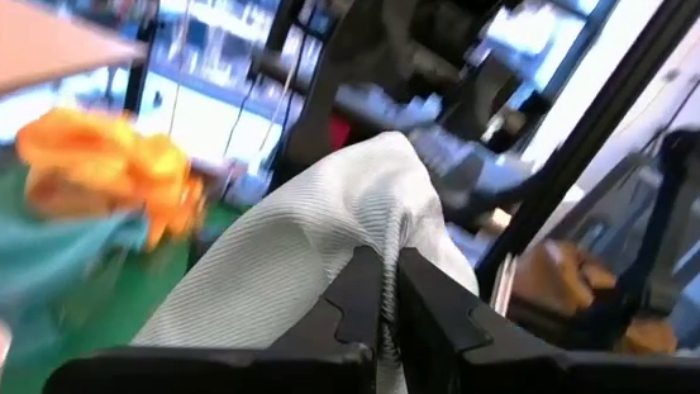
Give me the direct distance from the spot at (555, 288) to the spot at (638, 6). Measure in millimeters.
Approx. 2576 millimeters
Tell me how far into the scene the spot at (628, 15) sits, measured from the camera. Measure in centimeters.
Approx. 278.7 centimeters
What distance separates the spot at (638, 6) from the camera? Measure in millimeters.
Approx. 2739 millimeters
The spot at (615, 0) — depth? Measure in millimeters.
Approx. 2860 millimeters
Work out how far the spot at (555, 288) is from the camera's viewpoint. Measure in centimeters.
Approx. 114.1 centimeters
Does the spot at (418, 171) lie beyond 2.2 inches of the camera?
Yes
